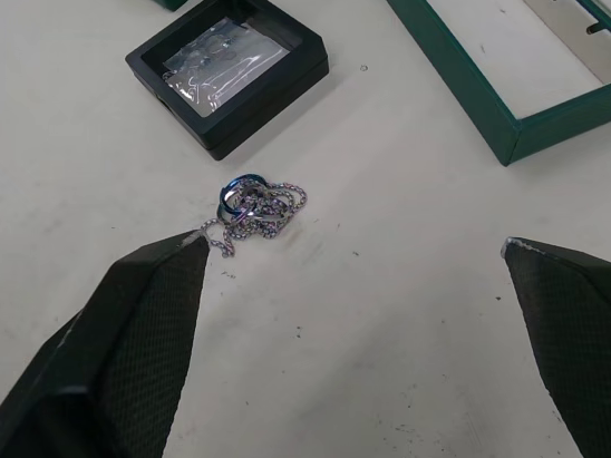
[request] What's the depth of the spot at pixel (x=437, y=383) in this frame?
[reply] around 5.3 inches
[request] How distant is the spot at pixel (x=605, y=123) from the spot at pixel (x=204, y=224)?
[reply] around 6.3 inches
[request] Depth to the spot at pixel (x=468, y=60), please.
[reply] around 6.2 inches
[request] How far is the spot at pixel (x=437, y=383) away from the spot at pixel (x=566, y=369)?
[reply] around 2.4 inches
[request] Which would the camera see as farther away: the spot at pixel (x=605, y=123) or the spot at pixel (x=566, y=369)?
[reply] the spot at pixel (x=605, y=123)
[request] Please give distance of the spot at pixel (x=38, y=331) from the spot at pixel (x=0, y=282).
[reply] around 1.3 inches
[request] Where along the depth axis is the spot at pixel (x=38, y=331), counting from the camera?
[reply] around 6.8 inches
